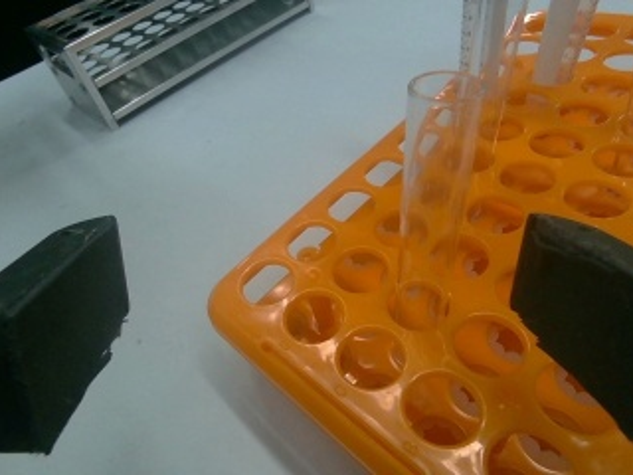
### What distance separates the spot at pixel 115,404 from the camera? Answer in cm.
17.9 cm or so.

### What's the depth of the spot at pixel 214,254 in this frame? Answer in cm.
Close to 23.1 cm.

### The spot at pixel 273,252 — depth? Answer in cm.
About 15.6 cm from the camera.

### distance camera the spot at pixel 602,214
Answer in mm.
Close to 147 mm.

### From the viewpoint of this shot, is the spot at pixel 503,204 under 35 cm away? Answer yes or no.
Yes.

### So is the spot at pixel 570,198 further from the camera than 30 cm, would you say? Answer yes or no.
No.

